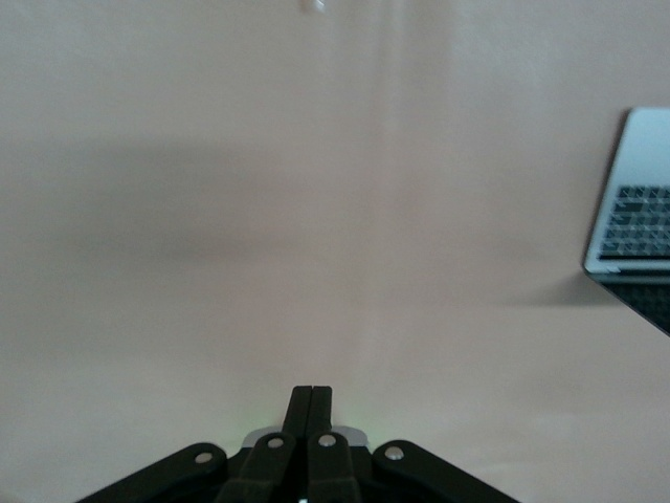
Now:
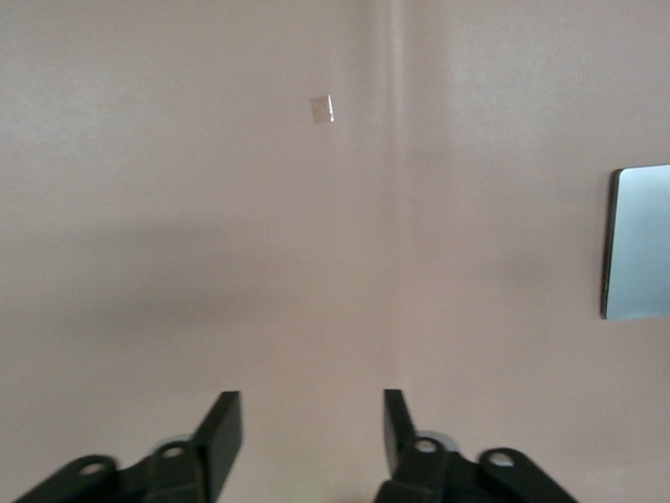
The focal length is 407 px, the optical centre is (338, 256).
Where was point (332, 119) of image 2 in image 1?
[320, 9]
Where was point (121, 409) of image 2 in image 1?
[78, 304]
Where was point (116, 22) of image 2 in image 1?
out of view
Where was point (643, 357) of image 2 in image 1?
[615, 314]
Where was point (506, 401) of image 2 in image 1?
[469, 342]
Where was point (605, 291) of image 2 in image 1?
[591, 242]
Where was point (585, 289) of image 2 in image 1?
[570, 237]
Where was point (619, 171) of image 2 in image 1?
[632, 109]
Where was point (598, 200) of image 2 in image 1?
[602, 141]
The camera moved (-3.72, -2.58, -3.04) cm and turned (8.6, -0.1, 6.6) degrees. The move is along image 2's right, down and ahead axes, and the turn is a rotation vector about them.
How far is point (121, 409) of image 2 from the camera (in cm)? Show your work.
In image 1: (78, 304)
Lens distortion: small
Without the rotation = (78, 304) rotated by (-8.6, 0.1, -6.6) degrees = (81, 398)
Shift in x = 81 − 121 = -40 px
Pixels from centre = 81 − 338 = -257 px
Depth = (focal length × move right − pixels from centre × move ahead) ÷ shift = (407 × (-3.72) − (-257) × (-3.04)) ÷ (-40) = (-1514.04 − 781.28) ÷ (-40) = -2295.32 ÷ (-40) = 57.4 cm
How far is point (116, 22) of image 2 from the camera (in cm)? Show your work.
In image 1: out of view, so can't triangulate
Depth ≈ 44.4 cm
